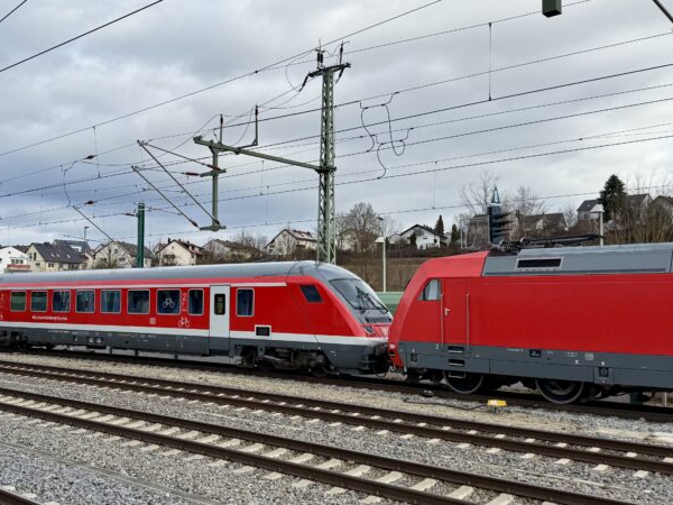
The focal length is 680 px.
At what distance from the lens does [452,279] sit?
1458 cm

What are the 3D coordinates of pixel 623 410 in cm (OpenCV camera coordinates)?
(524, 288, 1275)

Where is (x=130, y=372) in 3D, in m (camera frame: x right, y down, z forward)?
(-6.00, 3.48, 19.73)

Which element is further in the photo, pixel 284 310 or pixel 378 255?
pixel 378 255

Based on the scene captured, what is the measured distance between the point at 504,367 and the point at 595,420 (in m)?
2.08

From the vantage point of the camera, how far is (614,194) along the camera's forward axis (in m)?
59.4

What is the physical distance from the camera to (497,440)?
9.91 m

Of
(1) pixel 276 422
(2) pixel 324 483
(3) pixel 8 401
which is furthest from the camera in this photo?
(3) pixel 8 401

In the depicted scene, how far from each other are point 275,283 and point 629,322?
9.02 meters

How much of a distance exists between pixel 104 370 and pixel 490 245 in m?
11.9

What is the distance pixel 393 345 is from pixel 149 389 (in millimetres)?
5596

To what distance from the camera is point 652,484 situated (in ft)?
26.8

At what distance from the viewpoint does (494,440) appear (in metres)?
9.94

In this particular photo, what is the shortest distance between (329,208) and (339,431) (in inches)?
368

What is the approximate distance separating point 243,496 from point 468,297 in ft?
25.7

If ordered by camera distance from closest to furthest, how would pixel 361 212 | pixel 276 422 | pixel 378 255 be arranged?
pixel 276 422
pixel 378 255
pixel 361 212

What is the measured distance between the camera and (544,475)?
8506 millimetres

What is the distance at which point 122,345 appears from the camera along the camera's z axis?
2212 centimetres

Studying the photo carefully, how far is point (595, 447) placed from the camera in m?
9.88

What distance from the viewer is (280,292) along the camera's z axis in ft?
59.1

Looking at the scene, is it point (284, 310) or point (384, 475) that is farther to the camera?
point (284, 310)

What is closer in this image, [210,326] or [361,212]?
[210,326]

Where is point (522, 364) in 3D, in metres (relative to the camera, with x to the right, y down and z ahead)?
(3.60, 2.17, 13.44)
